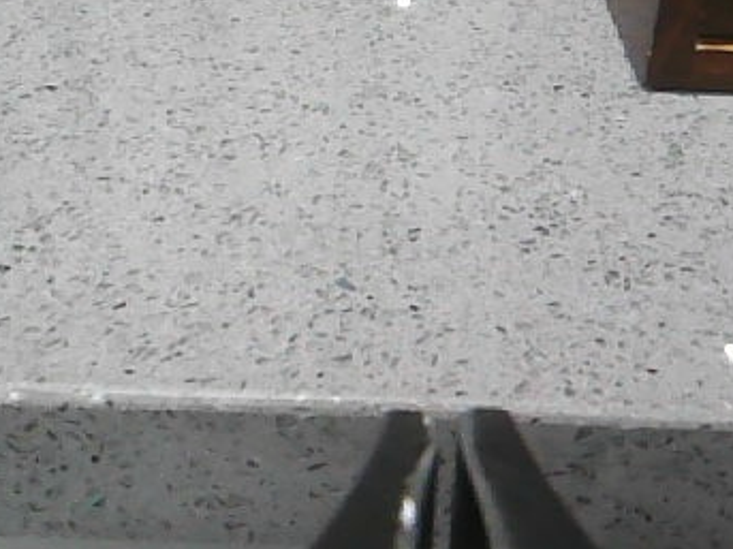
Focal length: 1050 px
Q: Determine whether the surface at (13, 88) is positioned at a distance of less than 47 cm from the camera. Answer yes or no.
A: yes
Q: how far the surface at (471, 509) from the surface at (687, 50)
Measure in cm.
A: around 20.0 cm
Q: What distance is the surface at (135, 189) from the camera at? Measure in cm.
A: around 23.8 cm
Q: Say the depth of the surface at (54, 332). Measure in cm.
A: around 20.4 cm
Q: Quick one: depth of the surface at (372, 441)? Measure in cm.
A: around 19.4 cm
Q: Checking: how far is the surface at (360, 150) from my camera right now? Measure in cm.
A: around 25.0 cm
